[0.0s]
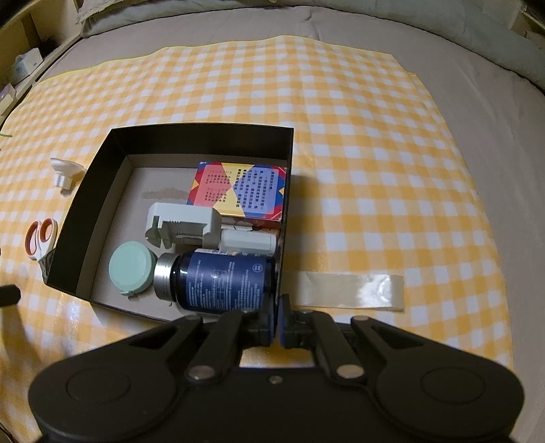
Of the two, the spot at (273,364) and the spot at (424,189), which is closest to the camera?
the spot at (273,364)
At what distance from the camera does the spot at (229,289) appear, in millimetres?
171 millimetres
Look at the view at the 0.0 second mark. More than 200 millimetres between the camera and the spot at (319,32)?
yep
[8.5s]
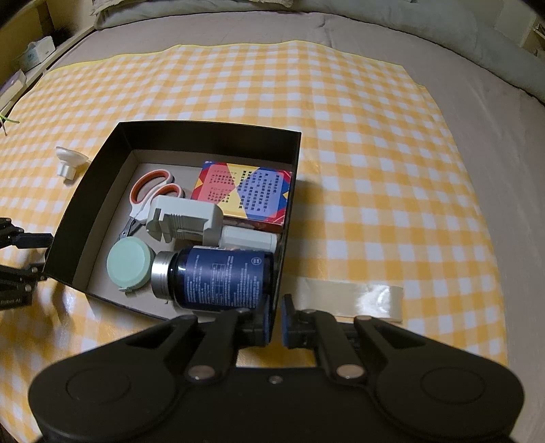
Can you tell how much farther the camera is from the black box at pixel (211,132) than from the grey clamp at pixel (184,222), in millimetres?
40 millimetres
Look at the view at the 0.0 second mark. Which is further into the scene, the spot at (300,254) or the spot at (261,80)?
the spot at (261,80)
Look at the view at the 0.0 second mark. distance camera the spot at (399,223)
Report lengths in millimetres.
252 millimetres
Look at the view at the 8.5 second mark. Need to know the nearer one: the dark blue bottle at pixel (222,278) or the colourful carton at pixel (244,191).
the dark blue bottle
